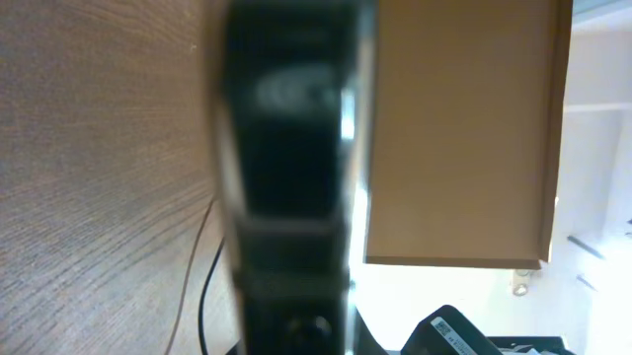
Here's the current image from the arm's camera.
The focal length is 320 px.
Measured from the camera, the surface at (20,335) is 14.1 centimeters away.
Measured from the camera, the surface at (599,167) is 249.8 centimeters away.
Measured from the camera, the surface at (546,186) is 87.9 centimeters away.
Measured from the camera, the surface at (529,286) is 266.3 centimeters away.
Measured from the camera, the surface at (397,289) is 202.6 centimeters away.
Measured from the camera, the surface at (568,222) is 264.8 centimeters away.
